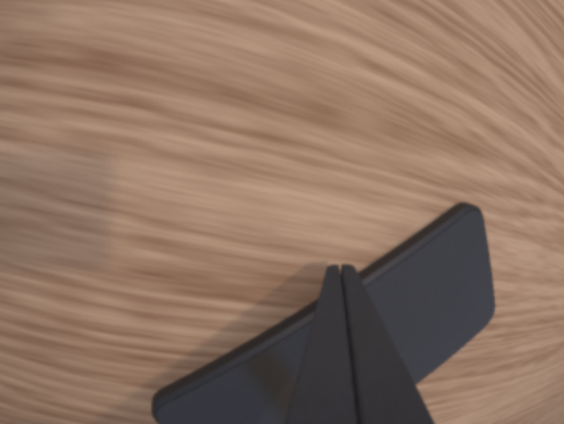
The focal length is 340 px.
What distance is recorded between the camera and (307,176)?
10.1 centimetres

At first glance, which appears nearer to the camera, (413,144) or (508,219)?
(413,144)

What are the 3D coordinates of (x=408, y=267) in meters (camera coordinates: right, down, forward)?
(0.044, 0.020, 0.112)

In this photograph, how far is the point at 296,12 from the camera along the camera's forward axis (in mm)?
87

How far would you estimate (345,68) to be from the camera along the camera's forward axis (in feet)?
0.315

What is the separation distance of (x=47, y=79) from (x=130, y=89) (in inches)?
1.02

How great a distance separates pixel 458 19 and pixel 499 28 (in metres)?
0.027

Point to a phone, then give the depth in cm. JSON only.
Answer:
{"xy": [409, 295], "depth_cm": 11.6}

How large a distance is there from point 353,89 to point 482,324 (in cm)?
12.6

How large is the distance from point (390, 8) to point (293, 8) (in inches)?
1.36

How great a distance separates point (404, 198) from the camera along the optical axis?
4.48 inches

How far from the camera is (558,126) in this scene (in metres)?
0.134

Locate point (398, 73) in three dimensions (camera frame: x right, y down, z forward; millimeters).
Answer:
(38, -46, 101)

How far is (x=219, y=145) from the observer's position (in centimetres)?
9.2

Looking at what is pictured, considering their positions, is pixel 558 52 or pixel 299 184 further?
pixel 558 52

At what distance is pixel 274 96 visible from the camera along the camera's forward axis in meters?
0.092

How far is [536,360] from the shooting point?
195 millimetres
